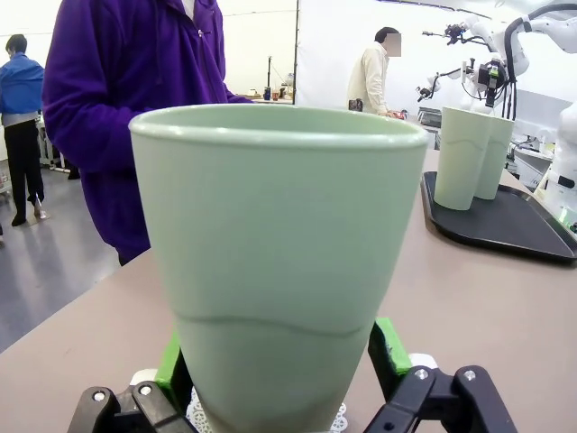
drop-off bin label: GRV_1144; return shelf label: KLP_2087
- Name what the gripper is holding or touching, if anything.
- A pale green cup
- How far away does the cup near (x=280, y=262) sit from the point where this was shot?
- about 67 mm
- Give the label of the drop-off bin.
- The drop-off bin's label is GRV_1144.
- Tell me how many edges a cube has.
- A cube has 12 edges.
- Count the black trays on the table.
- One
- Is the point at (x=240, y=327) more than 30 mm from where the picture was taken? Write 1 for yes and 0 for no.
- 1
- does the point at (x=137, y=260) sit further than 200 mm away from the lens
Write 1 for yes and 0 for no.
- 1
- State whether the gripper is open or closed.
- Closed around an object
